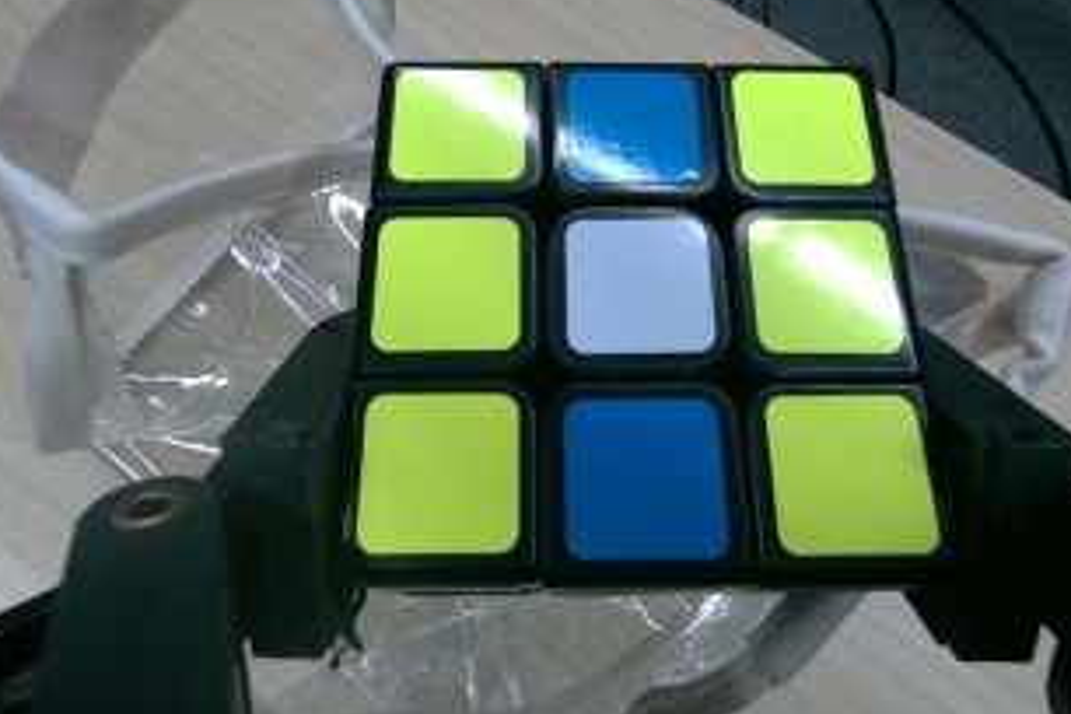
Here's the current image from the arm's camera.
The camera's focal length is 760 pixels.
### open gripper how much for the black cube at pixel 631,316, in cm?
6 cm

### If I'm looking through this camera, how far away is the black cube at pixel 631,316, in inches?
3 in

